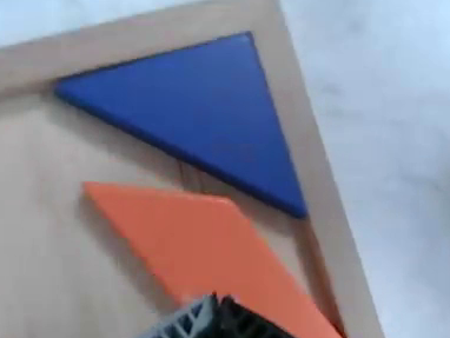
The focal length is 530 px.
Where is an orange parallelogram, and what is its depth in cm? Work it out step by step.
Position in the image: (209, 247)
Edges: (175, 301), (258, 231)
Size in the image = sqrt((258 - 175)**2 + (301 - 231)**2) = 109 px
Physical size ~ 2.6 cm
Distance from the camera = focal length * physical size / size in the image = 530 * 2.6 / 109 = 12.6 cm
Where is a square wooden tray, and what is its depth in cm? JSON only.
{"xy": [338, 254], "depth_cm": 13.1}
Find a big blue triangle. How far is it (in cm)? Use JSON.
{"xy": [197, 107], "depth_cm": 12.6}
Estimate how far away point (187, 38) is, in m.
0.13
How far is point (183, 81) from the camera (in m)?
0.12
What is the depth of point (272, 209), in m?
0.13
